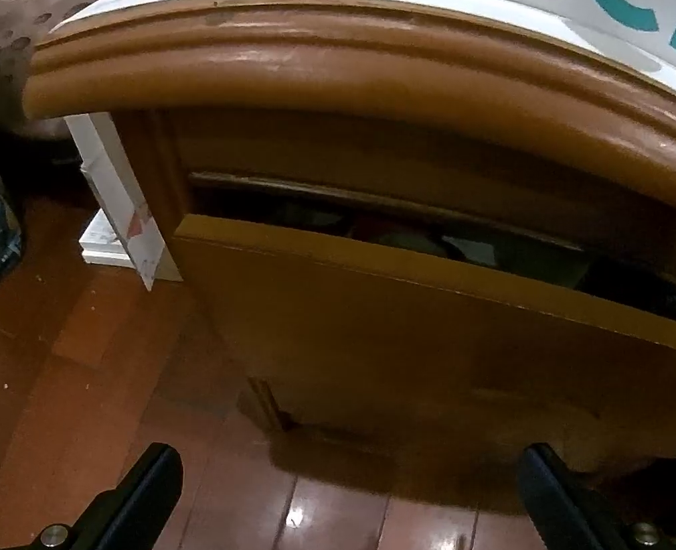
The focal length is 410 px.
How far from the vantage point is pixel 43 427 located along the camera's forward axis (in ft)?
1.69

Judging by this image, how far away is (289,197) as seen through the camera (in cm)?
21.1

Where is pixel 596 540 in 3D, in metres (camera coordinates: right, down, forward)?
(0.052, 0.051, 0.057)

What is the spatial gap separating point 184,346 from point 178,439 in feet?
0.49

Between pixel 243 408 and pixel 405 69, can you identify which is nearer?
pixel 405 69

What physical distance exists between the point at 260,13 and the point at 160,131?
0.10 meters

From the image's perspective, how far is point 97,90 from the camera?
128 mm

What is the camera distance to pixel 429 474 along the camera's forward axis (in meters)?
0.49

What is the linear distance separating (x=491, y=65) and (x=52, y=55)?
17.0 cm

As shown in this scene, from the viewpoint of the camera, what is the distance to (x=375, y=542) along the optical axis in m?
0.44

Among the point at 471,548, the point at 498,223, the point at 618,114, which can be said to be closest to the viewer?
the point at 618,114

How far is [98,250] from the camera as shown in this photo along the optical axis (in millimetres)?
701

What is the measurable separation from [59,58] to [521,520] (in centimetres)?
64.4

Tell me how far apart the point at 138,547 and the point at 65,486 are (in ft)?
1.94

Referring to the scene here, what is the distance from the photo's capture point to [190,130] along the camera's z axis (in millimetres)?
182

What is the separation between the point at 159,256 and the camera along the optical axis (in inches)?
14.34

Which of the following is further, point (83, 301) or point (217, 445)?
point (83, 301)

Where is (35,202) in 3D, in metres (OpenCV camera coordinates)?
(-0.784, -0.217, 0.856)

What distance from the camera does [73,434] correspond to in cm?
51.3

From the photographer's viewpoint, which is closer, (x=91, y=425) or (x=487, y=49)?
(x=487, y=49)

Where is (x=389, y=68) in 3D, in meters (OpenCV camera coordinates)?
(0.014, -0.060, 0.107)

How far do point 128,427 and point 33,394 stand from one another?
221 mm

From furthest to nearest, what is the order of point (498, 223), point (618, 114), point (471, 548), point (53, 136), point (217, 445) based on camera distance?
point (53, 136)
point (217, 445)
point (471, 548)
point (498, 223)
point (618, 114)
